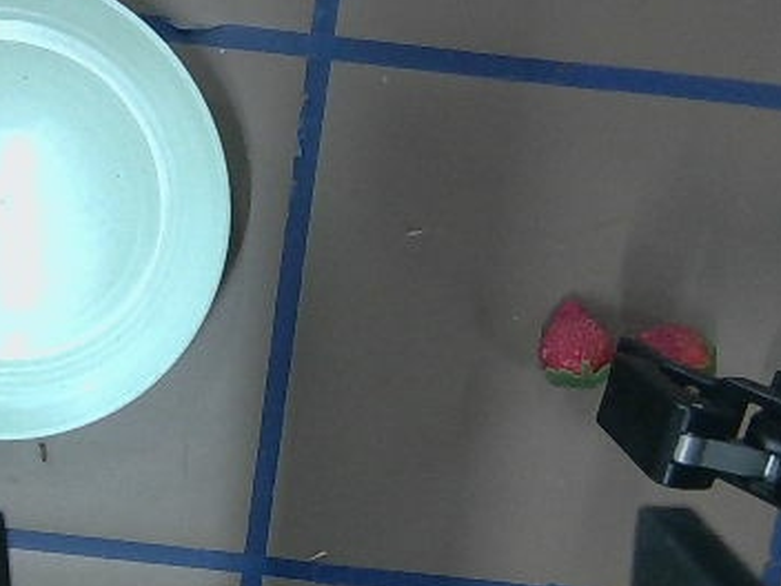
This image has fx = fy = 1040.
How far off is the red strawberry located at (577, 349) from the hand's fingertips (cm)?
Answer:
30.2
